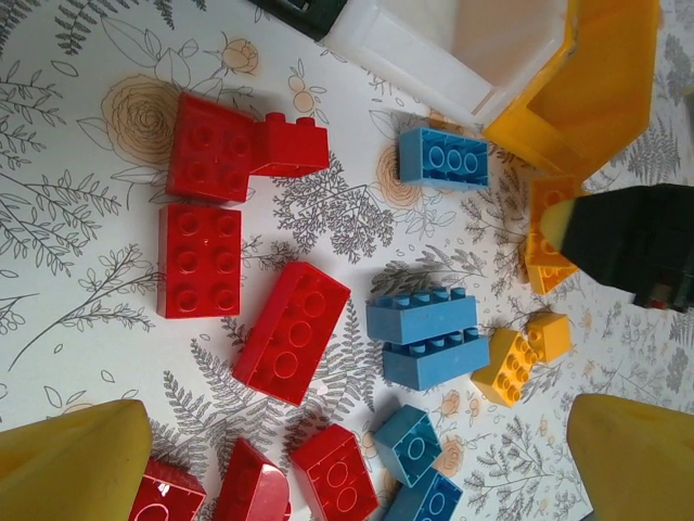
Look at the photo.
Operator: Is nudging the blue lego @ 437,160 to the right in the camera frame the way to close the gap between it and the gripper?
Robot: No.
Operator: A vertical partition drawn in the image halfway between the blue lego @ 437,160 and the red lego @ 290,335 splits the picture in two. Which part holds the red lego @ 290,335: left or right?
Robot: Left.
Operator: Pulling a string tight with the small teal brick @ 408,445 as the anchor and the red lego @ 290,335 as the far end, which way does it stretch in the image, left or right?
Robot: Left.
